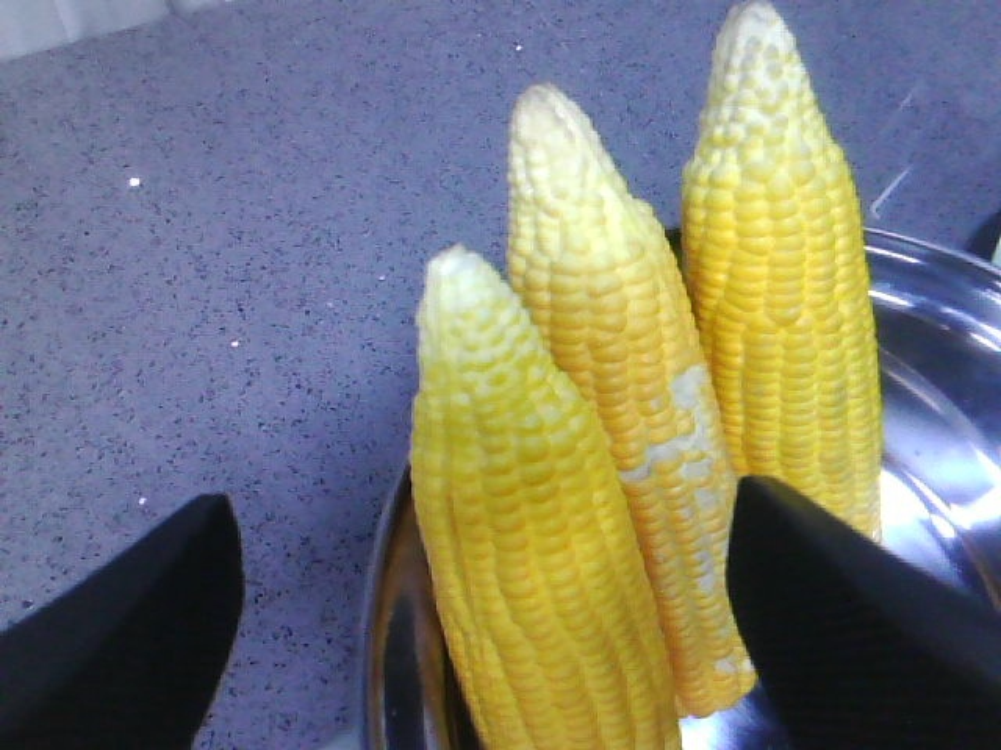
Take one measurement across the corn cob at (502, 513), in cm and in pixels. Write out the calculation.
Physical size ≈ 4.2 cm
Edges: (423, 534), (617, 484)
Size in pixels = √((617 − 423)² + (534 − 484)²) = 200 px
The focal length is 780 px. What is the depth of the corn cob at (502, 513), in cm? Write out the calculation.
Depth = focal length × physical size / size in pixels = 780 × 4.2 / 200 = 16.4 cm
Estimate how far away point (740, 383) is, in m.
0.199
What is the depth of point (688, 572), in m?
0.200
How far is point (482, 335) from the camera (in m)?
0.143
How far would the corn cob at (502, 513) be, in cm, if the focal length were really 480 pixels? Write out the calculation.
Depth = focal length × physical size / size in pixels = 480 × 4.2 / 200 = 10.1 cm
